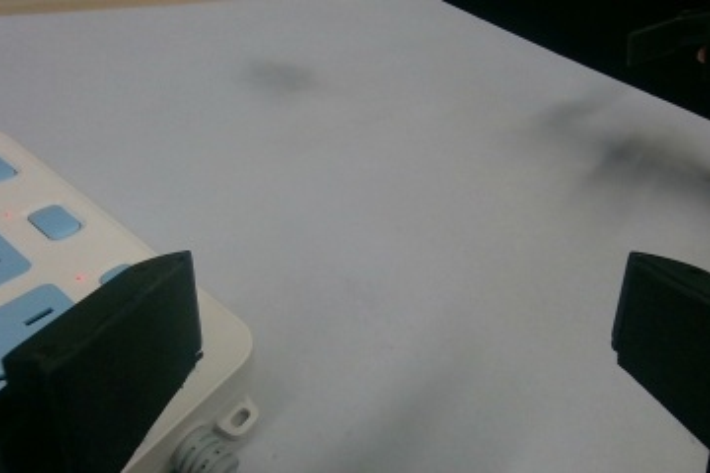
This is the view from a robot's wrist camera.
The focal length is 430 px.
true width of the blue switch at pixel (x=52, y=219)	0.5 inches
